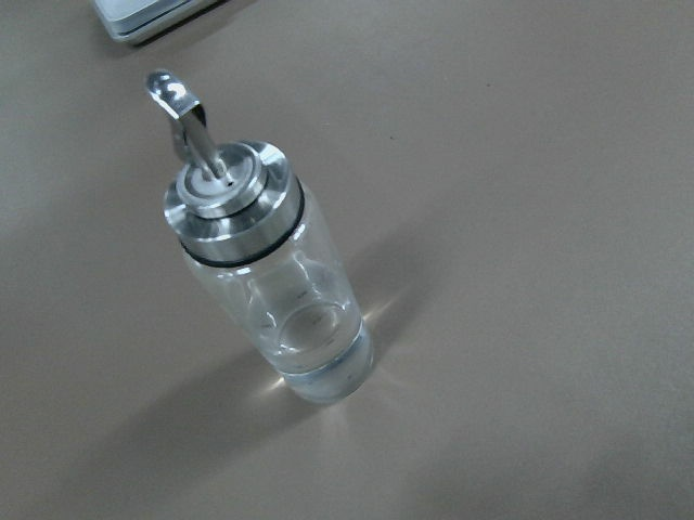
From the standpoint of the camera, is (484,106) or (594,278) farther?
(484,106)

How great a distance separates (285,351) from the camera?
244 millimetres

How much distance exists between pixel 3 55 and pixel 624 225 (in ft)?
2.408

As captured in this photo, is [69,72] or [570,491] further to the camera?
[69,72]

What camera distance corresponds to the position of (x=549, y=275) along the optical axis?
32.1 centimetres

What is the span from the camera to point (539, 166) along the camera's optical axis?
14.52 inches

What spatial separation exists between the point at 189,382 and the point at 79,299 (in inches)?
5.13

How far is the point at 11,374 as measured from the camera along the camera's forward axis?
1.212 ft

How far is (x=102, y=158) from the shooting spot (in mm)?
482

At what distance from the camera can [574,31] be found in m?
0.437

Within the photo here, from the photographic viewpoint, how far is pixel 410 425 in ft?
0.953

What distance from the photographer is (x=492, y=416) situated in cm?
28.3

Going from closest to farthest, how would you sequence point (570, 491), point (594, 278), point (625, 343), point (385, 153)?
1. point (570, 491)
2. point (625, 343)
3. point (594, 278)
4. point (385, 153)

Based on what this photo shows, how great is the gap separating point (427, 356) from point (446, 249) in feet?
0.261

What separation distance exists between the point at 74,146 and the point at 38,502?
335mm

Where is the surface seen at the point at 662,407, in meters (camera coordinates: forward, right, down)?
(0.267, 0.168, 0.080)

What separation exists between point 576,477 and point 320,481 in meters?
0.137

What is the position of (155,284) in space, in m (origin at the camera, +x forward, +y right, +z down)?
(0.386, -0.148, 0.020)

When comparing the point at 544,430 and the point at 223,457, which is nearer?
the point at 544,430

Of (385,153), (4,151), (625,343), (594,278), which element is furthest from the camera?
(4,151)

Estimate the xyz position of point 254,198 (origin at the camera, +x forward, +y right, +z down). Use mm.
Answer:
(182, -34, -22)

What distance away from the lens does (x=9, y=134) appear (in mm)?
538

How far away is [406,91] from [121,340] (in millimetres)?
309
